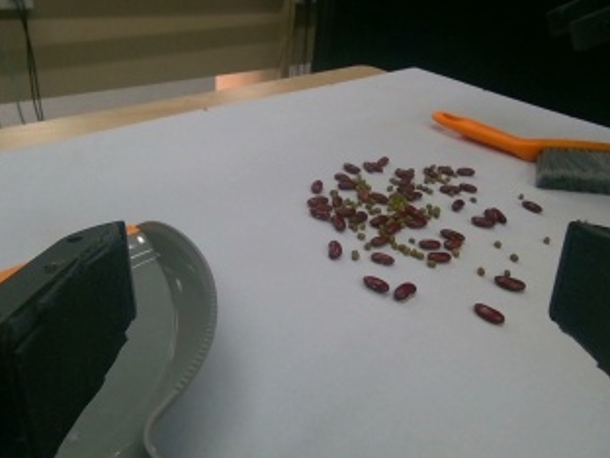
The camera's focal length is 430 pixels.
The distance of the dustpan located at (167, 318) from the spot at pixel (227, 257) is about 2.4 in.
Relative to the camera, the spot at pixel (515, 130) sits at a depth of 19.6 in.
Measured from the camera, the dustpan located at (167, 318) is 8.4 in away.
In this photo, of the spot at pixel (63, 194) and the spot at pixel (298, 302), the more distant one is the spot at pixel (63, 194).
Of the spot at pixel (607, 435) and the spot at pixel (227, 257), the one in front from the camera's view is the spot at pixel (607, 435).
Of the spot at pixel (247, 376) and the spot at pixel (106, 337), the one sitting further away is the spot at pixel (247, 376).
